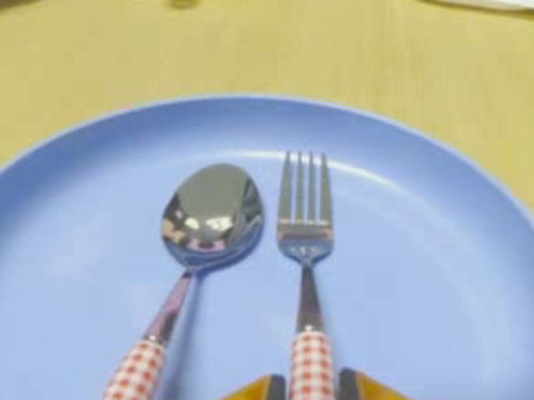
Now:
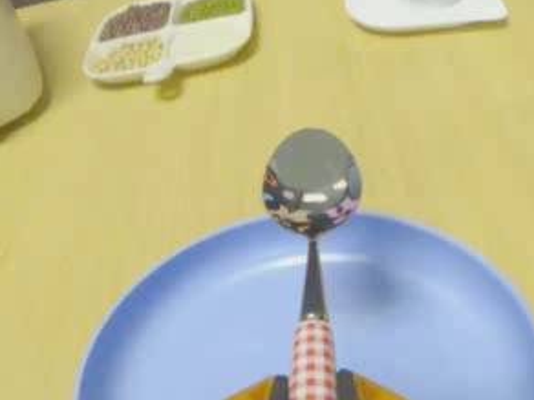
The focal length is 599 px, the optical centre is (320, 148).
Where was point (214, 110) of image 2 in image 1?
[226, 27]
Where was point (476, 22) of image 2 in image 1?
[526, 10]
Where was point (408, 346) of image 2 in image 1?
[391, 294]
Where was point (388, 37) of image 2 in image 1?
[429, 4]
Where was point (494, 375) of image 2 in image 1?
[512, 342]
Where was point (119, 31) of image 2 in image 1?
out of view
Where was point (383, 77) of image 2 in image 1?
[416, 34]
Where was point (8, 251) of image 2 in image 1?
out of view
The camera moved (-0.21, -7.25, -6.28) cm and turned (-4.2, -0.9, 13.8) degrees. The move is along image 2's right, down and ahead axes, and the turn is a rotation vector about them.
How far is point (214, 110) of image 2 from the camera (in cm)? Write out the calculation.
Match in image 1: (226, 27)
Lens distortion: too large to triangulate
Depth ≈ 46.0 cm
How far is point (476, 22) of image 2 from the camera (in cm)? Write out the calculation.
Match in image 1: (526, 10)
Lens distortion: too large to triangulate
Depth ≈ 50.2 cm
